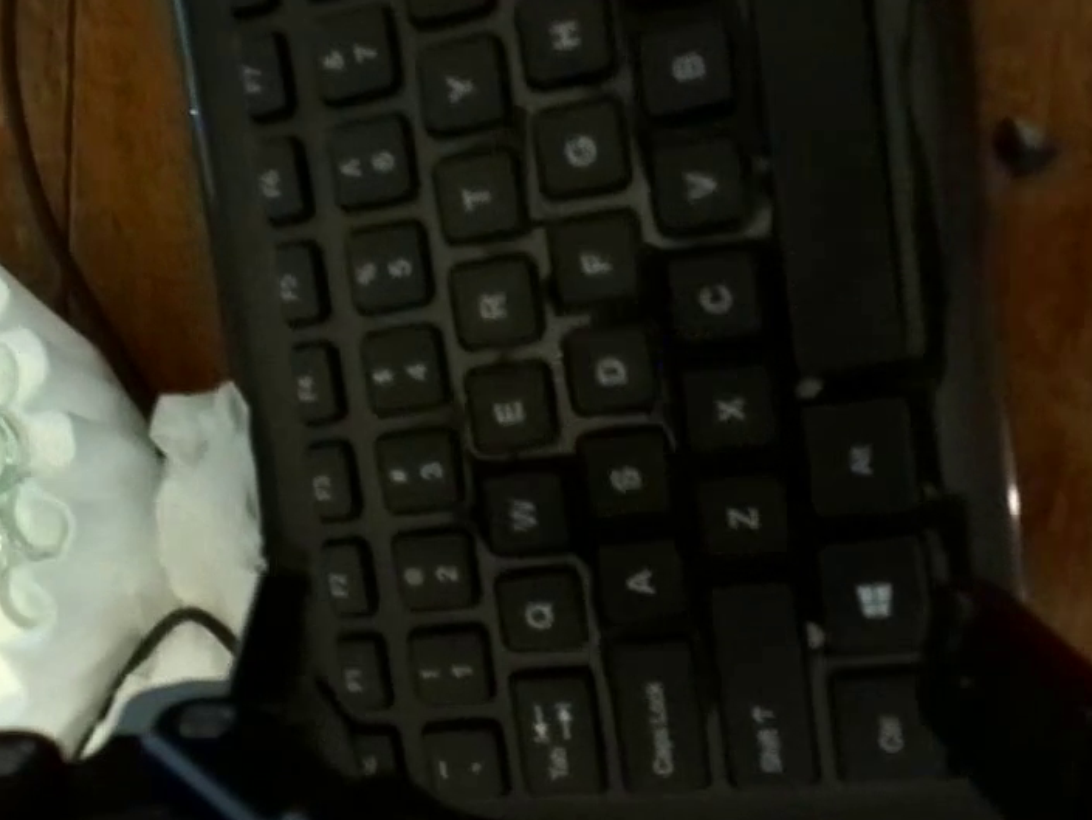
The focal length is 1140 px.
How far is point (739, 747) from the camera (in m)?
0.200
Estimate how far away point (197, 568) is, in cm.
22.2
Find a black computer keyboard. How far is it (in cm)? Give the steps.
Location: (594, 169)
Opposite edges: (256, 411), (988, 339)
Size in pixels = sqrt((988 - 256)^2 + (411 - 339)^2) = 736 px
Actual size ≈ 12.7 cm
Depth = focal length * actual size / size in pixels = 1140 * 12.7 / 736 = 19.7 cm
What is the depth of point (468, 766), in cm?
21.8
